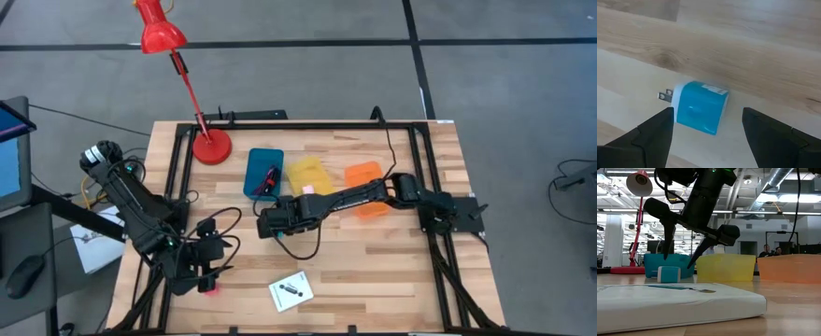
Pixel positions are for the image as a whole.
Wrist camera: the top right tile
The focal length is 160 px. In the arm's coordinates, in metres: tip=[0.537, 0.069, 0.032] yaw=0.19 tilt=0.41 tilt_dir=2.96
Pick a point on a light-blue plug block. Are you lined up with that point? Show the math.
Light-blue plug block: pixel (700, 106)
Going straight down, the gripper lands at: (712, 107)
Offset right in the image ≈ -0.009 m
Offset up in the image ≈ 0.000 m
Image right, in the arm's axes = (cos(yaw), sin(yaw)) = (cos(0.19), sin(0.19)) = (0.982, 0.189)
Image up, in the arm's axes = (-sin(yaw), cos(yaw)) = (-0.189, 0.982)
Move = offset right × image right + offset up × image up = -0.009 × (0.982, 0.189) + 0.000 × (-0.189, 0.982) = (-0.009, -0.002) m
New position = tip + move = (0.537, 0.069) + (-0.009, -0.002) = (0.528, 0.067) m
Distance to move = √((-0.009)² + (-0.002)²) = 0.009 m
Lined up (within 0.02 m)? 0.009 < 0.02, so yes
